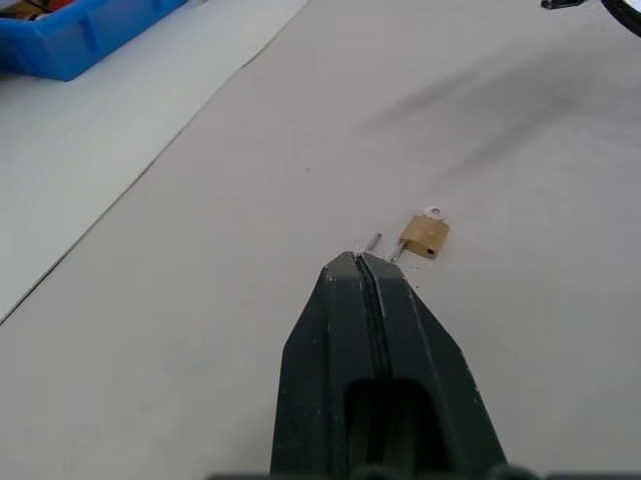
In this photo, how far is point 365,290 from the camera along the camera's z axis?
7.3 cm

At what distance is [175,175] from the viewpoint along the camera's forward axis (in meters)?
0.290

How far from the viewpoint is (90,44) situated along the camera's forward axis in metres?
0.416

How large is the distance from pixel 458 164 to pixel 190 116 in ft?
0.743

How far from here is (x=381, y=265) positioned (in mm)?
82

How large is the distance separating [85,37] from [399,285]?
48.0cm

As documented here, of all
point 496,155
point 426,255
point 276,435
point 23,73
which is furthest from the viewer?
point 23,73

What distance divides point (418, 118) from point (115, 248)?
23.9 centimetres

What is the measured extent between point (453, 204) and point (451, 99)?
0.400ft

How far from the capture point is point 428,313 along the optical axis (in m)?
0.070

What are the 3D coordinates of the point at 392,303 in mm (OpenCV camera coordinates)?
(13, 10, 70)

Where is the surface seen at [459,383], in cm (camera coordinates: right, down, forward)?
(2.2, 2.2, 6.1)

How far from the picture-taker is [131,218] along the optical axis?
0.866 feet

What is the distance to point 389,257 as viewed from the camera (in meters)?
0.226

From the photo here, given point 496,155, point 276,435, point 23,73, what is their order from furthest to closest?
point 23,73 > point 496,155 > point 276,435

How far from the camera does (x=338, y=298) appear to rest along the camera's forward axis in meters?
0.071

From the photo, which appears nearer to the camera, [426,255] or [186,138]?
[426,255]

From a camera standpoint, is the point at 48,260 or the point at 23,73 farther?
the point at 23,73

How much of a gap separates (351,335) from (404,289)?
15 millimetres

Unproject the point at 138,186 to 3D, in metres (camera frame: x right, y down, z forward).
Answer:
(-0.132, -0.042, 0.285)

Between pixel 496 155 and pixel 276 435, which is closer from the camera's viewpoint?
pixel 276 435

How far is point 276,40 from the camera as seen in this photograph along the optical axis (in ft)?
1.431

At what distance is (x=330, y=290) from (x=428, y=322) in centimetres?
1.8
